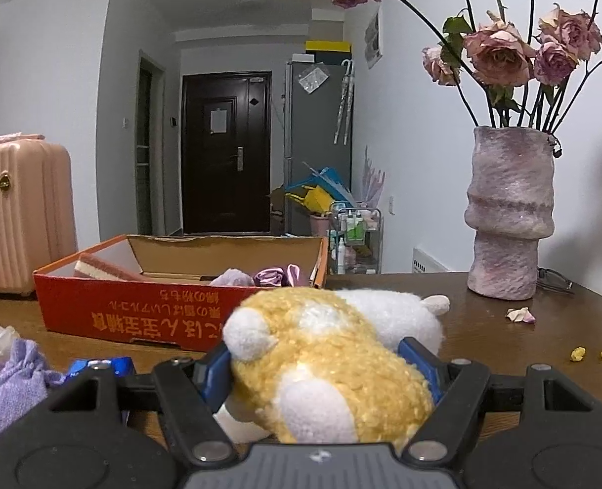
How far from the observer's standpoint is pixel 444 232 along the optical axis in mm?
1212

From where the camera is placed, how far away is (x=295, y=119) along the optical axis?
2.90m

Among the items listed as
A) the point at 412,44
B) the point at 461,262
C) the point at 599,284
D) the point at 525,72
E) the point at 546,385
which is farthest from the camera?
the point at 412,44

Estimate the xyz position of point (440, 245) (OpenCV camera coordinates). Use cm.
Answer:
(49.0, 0.2, 123.5)

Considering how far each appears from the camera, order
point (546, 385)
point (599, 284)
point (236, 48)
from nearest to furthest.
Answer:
point (546, 385)
point (599, 284)
point (236, 48)

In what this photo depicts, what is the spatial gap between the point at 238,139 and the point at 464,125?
394.9 cm

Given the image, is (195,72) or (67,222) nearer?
(67,222)

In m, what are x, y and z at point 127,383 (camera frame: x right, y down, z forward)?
(-0.048, 0.037, 0.088)

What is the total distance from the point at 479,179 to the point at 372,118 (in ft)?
6.22

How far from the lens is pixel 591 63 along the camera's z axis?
43.2cm

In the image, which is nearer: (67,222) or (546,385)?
(546,385)

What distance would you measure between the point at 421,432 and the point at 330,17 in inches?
156.40

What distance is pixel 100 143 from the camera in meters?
2.48

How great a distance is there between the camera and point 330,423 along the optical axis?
8.0cm

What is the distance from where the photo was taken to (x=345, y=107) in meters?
2.89

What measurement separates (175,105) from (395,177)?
357.7 centimetres

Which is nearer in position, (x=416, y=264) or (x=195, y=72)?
(x=416, y=264)

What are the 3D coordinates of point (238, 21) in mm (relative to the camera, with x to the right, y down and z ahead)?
(-789, -2705, 3832)

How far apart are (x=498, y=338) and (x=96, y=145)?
2.85m

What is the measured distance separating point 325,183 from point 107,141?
1.79 meters

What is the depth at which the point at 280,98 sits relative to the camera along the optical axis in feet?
14.79

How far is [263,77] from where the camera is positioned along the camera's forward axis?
443.1cm

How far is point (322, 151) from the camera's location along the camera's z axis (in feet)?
9.73
